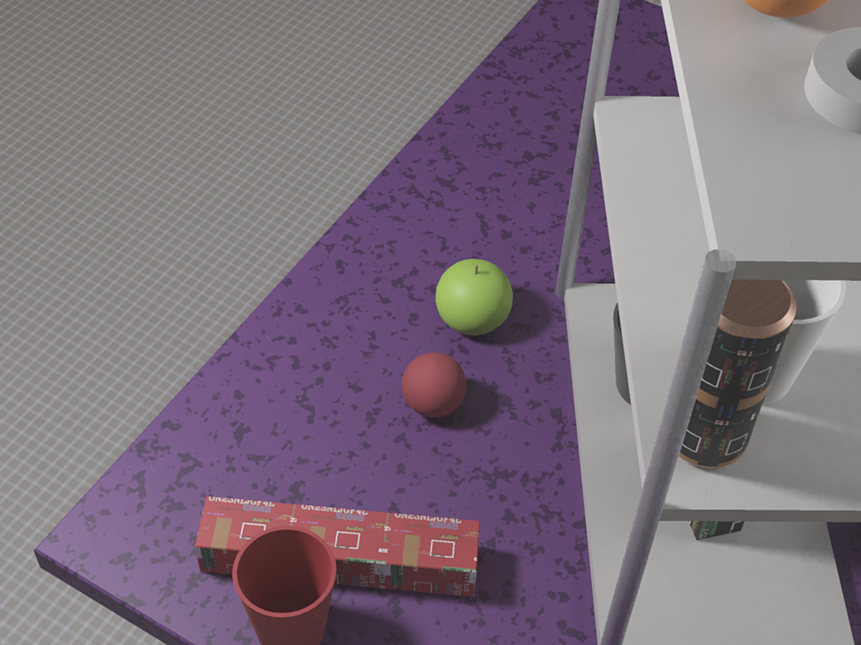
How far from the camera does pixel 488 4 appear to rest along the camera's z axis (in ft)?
8.854

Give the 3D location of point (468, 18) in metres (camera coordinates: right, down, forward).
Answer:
(0.075, -0.605, 2.669)

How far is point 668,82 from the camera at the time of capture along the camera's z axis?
1417 mm

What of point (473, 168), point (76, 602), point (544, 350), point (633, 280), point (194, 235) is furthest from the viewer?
point (194, 235)

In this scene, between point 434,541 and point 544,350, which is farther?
point 544,350

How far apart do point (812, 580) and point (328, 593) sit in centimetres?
37.4

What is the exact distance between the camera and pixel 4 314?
214.8cm

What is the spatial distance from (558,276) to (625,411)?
0.149 meters

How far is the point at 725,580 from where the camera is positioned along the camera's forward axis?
102.3 cm

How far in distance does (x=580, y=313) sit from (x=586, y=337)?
28 millimetres

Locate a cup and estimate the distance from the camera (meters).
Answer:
(285, 585), 1.001 meters

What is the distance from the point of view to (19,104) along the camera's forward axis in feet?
8.101

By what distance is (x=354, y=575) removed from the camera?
101.3cm

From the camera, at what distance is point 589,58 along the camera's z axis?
1439 mm

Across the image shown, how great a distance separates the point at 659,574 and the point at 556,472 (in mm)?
124

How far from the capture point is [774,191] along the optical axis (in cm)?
66.6

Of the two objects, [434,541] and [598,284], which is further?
[598,284]

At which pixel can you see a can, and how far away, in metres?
(738, 371), 0.746 metres

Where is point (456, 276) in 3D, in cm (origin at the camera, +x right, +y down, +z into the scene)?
(2.2, -3.9, 115.3)
